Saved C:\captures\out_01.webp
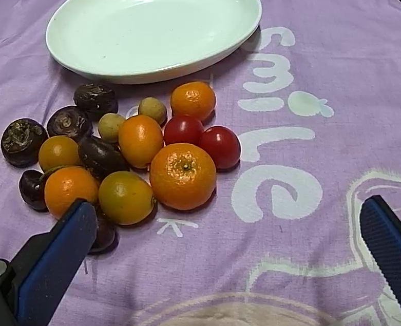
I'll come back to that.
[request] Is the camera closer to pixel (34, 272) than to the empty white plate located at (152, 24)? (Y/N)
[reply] Y
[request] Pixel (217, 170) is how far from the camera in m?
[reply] 0.241
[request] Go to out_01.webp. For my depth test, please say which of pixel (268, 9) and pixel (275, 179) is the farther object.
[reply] pixel (268, 9)
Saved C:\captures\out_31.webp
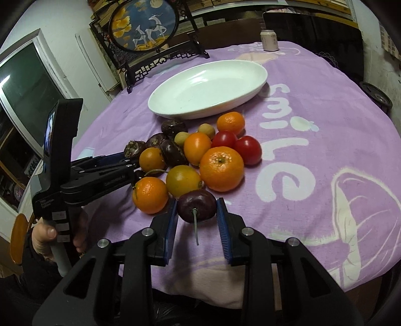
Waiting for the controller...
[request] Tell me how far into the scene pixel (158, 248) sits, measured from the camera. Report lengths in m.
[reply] 0.065
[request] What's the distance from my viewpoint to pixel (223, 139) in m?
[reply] 0.171
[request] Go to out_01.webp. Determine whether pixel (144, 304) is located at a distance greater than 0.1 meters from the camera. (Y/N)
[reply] Y
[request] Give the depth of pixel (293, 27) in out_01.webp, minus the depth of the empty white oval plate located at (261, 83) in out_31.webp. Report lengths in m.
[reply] 0.130
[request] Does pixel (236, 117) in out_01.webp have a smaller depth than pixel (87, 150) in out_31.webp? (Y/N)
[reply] Y
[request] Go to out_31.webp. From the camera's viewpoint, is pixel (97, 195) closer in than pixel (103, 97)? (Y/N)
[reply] Y
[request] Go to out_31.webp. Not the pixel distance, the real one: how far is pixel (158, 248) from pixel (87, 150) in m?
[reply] 0.395
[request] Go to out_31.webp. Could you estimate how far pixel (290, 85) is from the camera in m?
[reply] 0.238
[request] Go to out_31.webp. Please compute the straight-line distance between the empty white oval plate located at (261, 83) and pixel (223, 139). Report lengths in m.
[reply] 0.137
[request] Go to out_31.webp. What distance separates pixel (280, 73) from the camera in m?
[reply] 0.281
